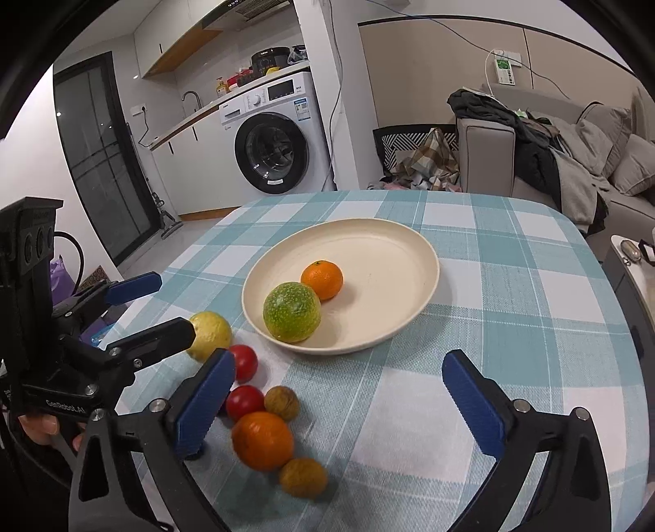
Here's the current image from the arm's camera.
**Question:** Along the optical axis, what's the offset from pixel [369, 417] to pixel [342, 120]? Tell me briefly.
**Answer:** It's 0.84 m deeper.

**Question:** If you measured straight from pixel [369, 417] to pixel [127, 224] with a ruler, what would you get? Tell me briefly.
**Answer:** 2.53 m or so.

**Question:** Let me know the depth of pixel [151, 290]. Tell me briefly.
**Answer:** That's 0.18 m.

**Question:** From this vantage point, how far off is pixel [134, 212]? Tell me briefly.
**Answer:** It's about 1.68 m away.

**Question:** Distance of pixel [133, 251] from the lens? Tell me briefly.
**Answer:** Close to 1.74 m.

